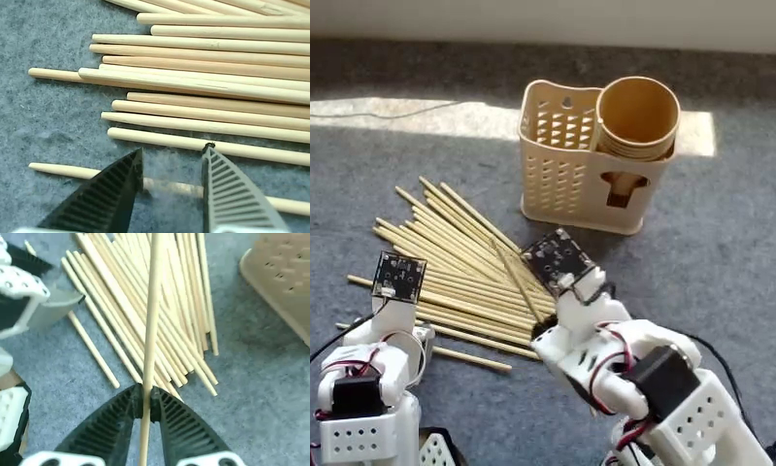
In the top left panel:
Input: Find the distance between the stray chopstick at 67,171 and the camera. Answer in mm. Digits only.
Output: 144
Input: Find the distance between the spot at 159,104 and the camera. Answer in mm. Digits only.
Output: 137
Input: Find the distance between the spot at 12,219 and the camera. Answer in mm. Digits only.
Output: 150
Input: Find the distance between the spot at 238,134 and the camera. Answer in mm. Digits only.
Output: 130
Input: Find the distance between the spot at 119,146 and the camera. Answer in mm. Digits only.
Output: 143
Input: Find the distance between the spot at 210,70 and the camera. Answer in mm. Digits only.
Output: 132
